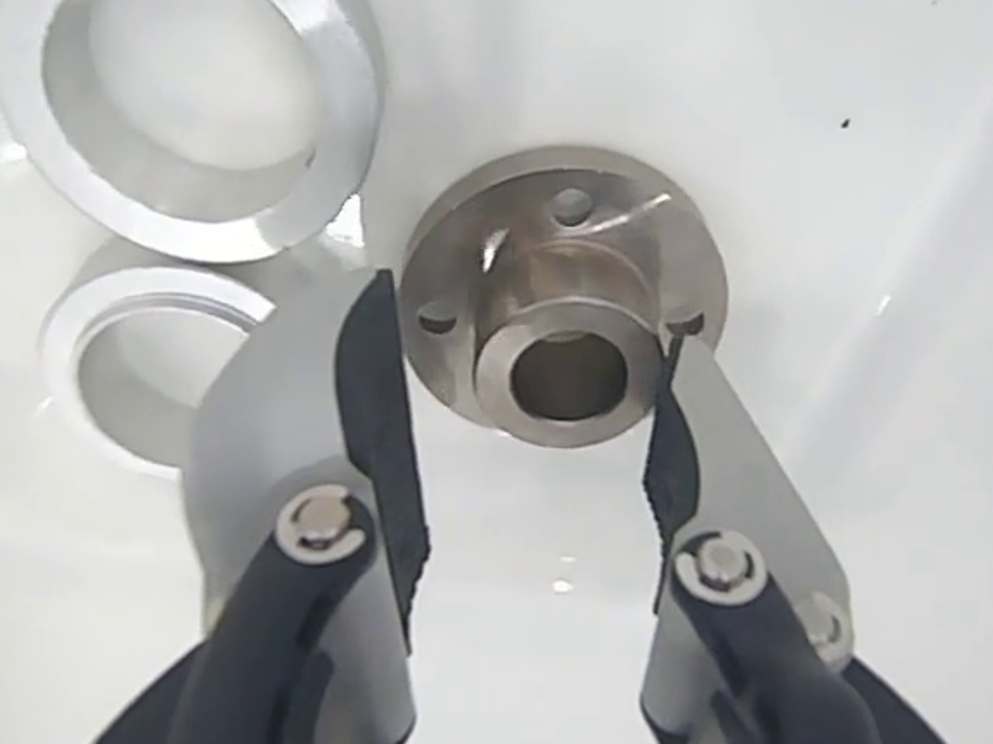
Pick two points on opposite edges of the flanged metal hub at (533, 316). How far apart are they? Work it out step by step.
Real span ≈ 5.2 cm
Edges: (451, 409), (661, 174)
Span in pixels = √((661 − 451)² + (409 − 174)²) = 315 px
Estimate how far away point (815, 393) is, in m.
0.160
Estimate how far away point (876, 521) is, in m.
0.186
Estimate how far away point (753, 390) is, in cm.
16.0
